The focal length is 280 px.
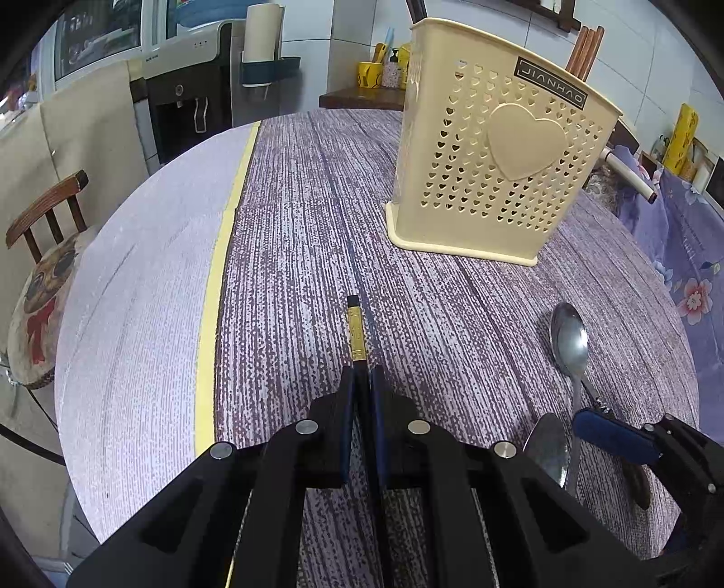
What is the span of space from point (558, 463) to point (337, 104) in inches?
32.28

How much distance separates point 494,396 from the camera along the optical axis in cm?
12.9

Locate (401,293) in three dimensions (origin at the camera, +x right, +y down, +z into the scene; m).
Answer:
(0.023, -0.006, 0.166)

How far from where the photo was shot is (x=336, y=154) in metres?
0.289

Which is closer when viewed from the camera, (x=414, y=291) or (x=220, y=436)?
(x=220, y=436)

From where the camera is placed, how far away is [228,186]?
22.9 cm

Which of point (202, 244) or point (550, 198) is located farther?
point (202, 244)

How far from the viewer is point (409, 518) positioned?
9.0cm

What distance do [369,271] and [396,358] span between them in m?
0.062

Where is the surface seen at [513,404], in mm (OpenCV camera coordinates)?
(81, 54, 126)

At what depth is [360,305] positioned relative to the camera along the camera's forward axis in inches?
6.16

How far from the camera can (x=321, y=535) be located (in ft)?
0.269

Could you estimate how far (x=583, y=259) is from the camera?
0.225 metres

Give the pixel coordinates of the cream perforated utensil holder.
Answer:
(493, 149)

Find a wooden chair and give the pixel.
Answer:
(40, 253)

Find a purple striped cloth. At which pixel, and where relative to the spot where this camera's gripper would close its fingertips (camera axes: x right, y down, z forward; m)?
(294,235), offset (-0.048, -0.083, 0.058)

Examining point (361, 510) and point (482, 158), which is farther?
point (482, 158)

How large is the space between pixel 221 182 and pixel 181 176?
2.81 inches

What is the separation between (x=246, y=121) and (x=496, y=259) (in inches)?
28.23

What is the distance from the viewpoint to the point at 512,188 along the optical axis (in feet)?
0.486
